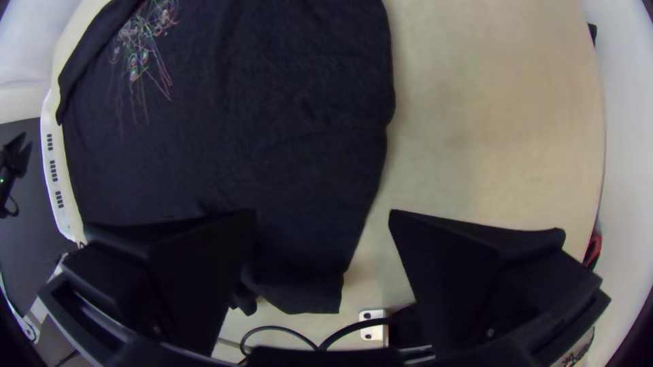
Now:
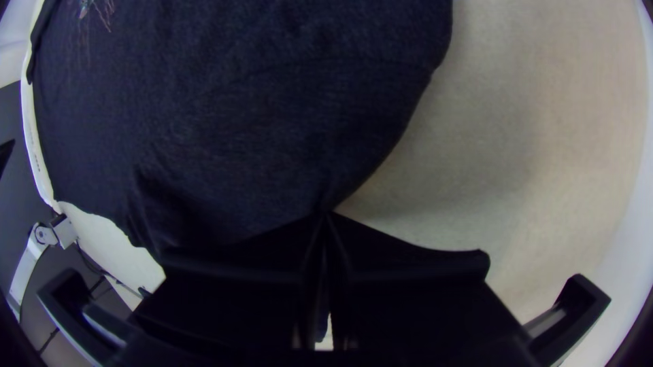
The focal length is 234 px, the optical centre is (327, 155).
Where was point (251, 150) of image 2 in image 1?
[289, 182]
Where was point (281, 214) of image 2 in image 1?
[308, 220]
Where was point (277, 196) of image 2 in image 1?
[306, 209]
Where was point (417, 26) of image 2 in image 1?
[375, 105]
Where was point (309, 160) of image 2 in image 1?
[323, 184]
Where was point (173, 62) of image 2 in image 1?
[233, 129]
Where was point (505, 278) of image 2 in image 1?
hidden
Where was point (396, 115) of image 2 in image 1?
[368, 155]
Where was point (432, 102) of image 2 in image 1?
[388, 145]
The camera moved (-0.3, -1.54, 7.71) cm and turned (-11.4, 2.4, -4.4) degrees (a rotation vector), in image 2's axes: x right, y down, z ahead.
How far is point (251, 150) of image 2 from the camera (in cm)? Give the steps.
Match in image 1: (289, 182)
Lens distortion: small
Corrected for the turn = (289, 182) rotated by (11.4, -2.4, 4.4) degrees = (279, 132)
Shift in x = 279 − 251 = 28 px
Pixels from centre = 279 − 327 = -48 px
Depth = (focal length × move right − pixels from centre × move ahead) ÷ shift = (234 × (-0.3) − (-48) × 7.71) ÷ 28 = (-70.2 − (-370.08)) ÷ 28 = 299.88 ÷ 28 = 10.7 cm
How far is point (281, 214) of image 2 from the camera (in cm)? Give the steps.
Match in image 1: (308, 220)
Lens distortion: small
Corrected for the turn = (308, 220) rotated by (11.4, -2.4, 4.4) degrees = (296, 170)
Shift in y = 170 − 214 = -44 px
Pixels from centre = 170 − 155 = 15 px
Depth = (focal length × move down − pixels from centre × move ahead) ÷ shift = (234 × (-1.54) − 15 × 7.71) ÷ (-44) = (-360.36 − 115.65) ÷ (-44) = -476.01 ÷ (-44) = 10.8 cm
